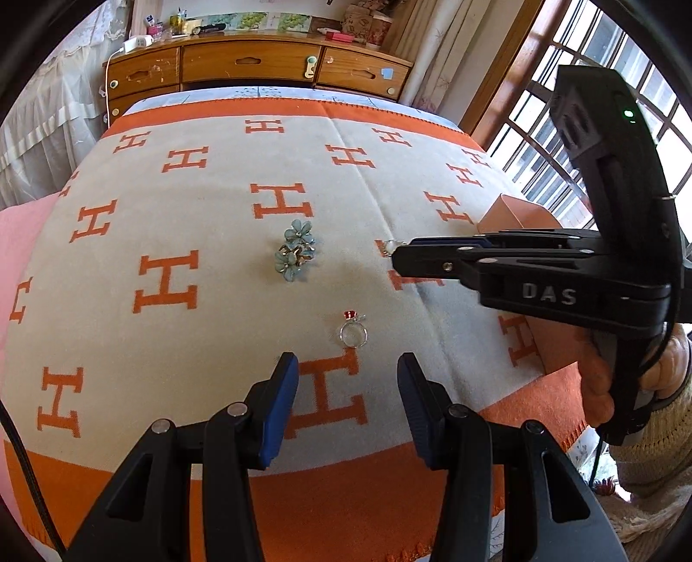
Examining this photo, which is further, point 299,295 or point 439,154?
point 439,154

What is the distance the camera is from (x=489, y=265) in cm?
8.9

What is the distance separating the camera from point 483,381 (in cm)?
16.0

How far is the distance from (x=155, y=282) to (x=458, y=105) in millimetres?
1051

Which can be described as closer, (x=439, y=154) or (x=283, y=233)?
(x=283, y=233)

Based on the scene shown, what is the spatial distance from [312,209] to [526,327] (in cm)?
21.2

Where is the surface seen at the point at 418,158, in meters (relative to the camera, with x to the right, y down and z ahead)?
(0.096, -0.175, 0.304)

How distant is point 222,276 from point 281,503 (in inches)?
5.28

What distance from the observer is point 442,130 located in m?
0.409

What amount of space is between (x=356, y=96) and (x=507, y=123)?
61.3cm

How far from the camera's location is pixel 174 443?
59mm

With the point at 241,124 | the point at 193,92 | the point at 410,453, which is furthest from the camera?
the point at 193,92

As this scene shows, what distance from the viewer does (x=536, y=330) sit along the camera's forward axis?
193 mm

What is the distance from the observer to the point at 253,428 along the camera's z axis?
0.071 meters

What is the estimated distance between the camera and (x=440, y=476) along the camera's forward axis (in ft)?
0.395

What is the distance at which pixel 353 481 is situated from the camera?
0.112 meters

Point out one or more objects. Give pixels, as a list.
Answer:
- wooden dresser (259, 69)

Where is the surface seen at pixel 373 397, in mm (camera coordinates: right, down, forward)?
(16, 57, 139)
